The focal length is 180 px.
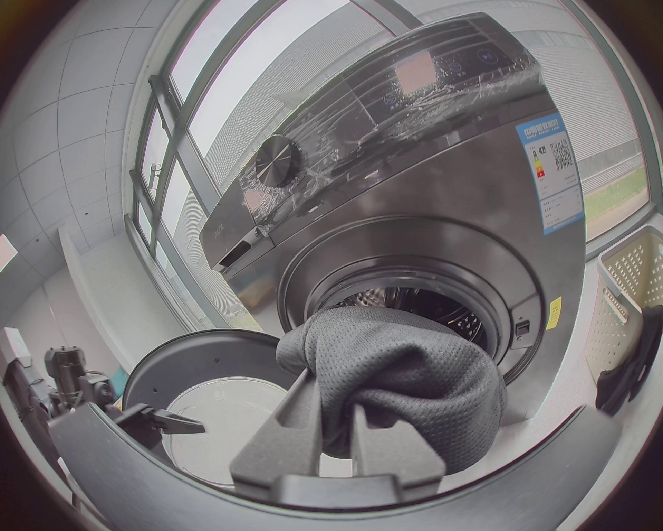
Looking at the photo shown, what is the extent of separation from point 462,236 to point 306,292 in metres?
0.228

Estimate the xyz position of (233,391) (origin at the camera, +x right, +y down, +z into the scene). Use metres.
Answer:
(-0.175, 0.226, 0.254)

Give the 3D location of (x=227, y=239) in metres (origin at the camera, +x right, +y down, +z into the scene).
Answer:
(-0.181, -0.045, 0.282)

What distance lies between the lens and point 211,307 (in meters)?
2.058

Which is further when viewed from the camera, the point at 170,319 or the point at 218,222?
the point at 170,319

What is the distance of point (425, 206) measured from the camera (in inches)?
6.17

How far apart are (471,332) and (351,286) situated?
0.965 ft

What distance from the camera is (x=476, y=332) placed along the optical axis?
10.88 inches

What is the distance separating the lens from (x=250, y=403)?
0.839 ft

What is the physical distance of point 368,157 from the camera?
0.491ft

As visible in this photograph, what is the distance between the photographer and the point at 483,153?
0.365 feet

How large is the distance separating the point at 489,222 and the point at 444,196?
5.3 centimetres

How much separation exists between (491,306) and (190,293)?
2806 mm

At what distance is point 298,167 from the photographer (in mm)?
179

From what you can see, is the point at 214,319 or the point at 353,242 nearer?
the point at 353,242

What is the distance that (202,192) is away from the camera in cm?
104.8

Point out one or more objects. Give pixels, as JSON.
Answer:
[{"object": "dark garment", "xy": [633, 366]}]

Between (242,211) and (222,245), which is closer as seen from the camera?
(242,211)
